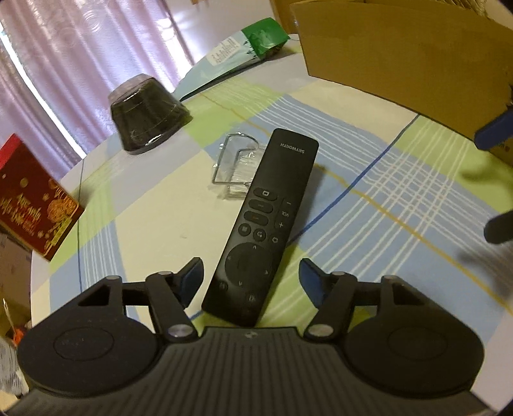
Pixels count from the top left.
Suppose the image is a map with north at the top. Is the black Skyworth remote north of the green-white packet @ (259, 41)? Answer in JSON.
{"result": "no"}

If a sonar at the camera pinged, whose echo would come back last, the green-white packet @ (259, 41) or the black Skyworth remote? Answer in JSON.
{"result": "the green-white packet"}

